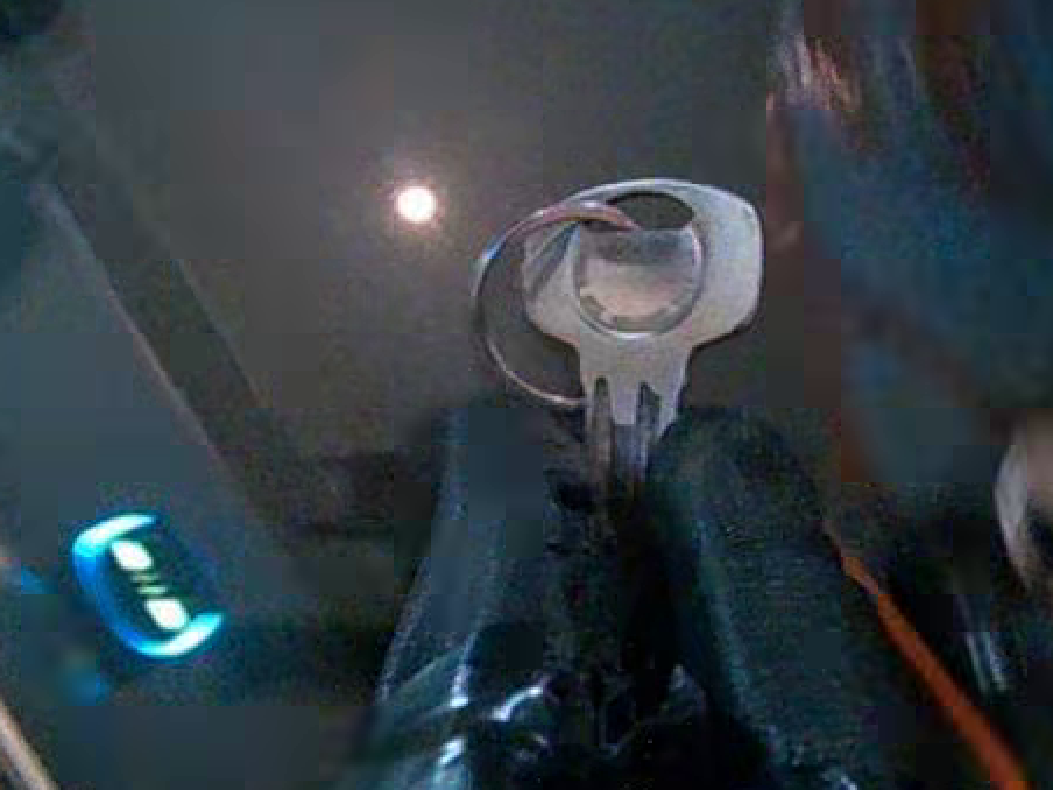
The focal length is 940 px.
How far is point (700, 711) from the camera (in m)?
0.062
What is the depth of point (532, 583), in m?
0.065
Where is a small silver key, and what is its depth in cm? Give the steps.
Pixel: (632, 299)
Edges: (526, 242), (690, 353)
Apparent size = sqrt((690 - 526)^2 + (353 - 242)^2) = 198 px
Real size ≈ 2.3 cm
Depth = focal length * real size / apparent size = 940 * 2.3 / 198 = 10.9 cm
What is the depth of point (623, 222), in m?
0.109
